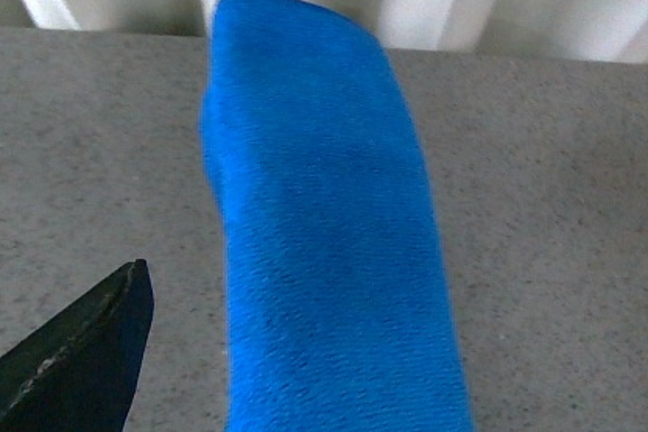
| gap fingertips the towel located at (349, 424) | 6 in |
